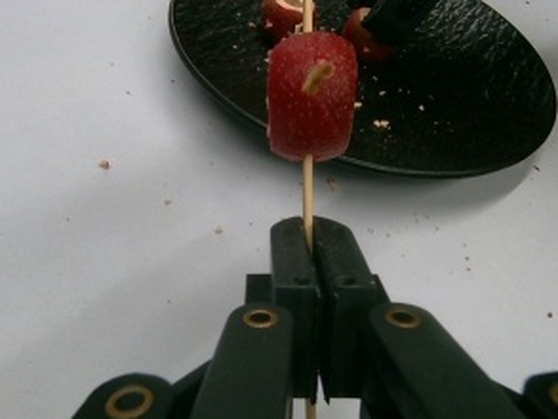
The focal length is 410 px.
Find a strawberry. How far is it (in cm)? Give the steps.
Position in the image: (313, 59)
Edges: (312, 33), (312, 153)
Size in the image = 153 − 33 = 120 px
Actual size ≈ 2.4 cm
Depth = focal length × actual size / size in the image = 410 × 2.4 / 120 = 8.2 cm
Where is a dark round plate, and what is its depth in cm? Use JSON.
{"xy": [456, 111], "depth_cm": 21.3}
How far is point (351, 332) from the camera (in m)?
0.073
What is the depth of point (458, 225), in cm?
18.2
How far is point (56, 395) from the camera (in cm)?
12.0
